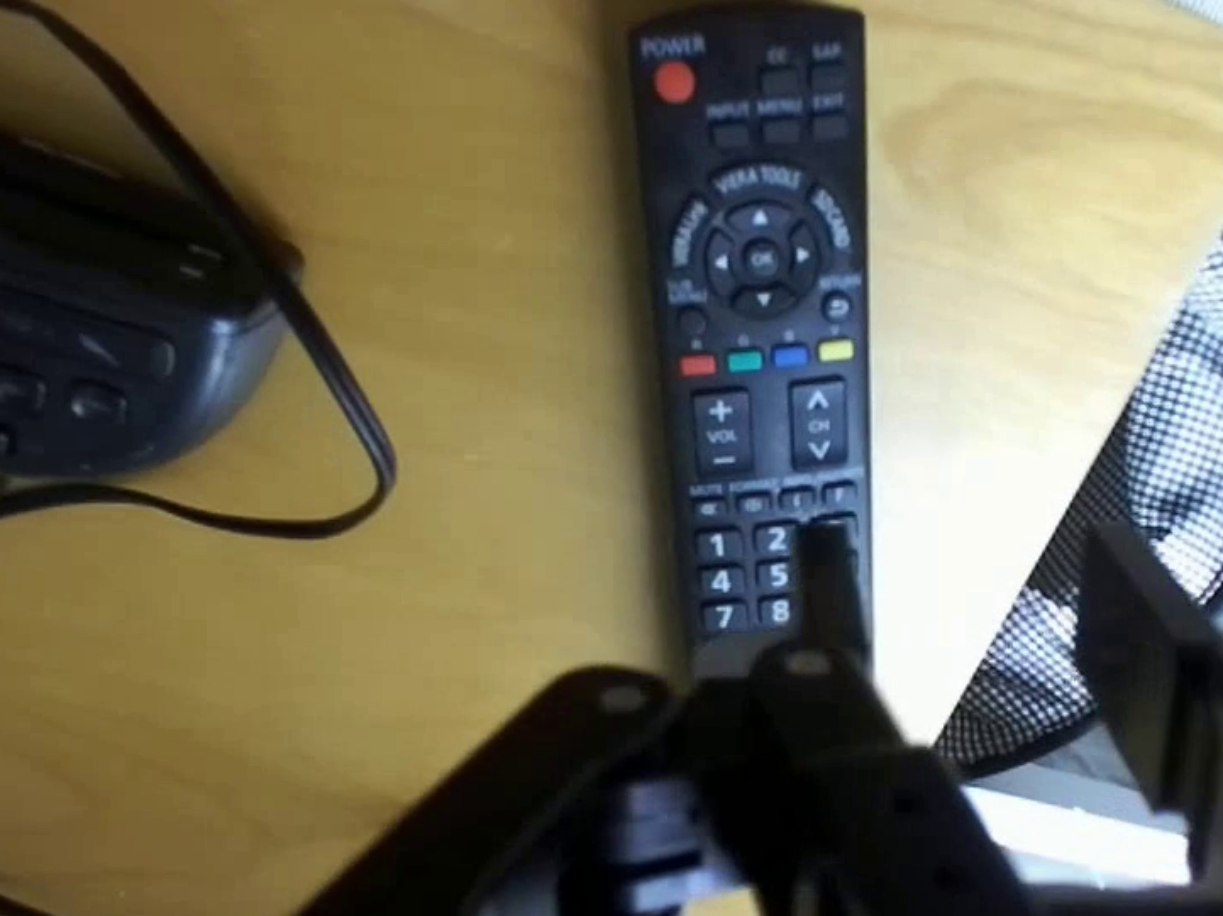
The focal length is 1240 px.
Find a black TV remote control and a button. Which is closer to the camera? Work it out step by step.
Black TV remote control: pixel (747, 70), depth ≈ 26.1 cm
Button: pixel (815, 397), depth ≈ 29.2 cm
Compare the depths: 26.1 < 29.2
Closer: black TV remote control
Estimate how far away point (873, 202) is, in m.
0.30
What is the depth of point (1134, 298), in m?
0.31
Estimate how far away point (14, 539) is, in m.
0.31
